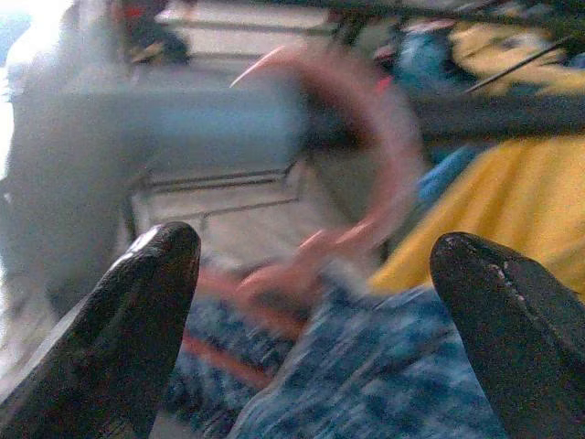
- depth to point <537, 322> (centimetres): 6.1
- dist point <107, 280> to point <537, 322> (centimetres): 7.8
- dist point <164, 269> to point <504, 382> (centimetres): 7.2
- point <107, 280>-to-point <158, 229> depth gap (centimetres): 2.3
- depth reading for point <504, 382> (centimetres): 7.0
- range to point <167, 286> (centimetres): 7.9
- point <483, 285> distance to camera (centimetres): 7.7
- point <164, 269> camera distance (centimetres): 7.7
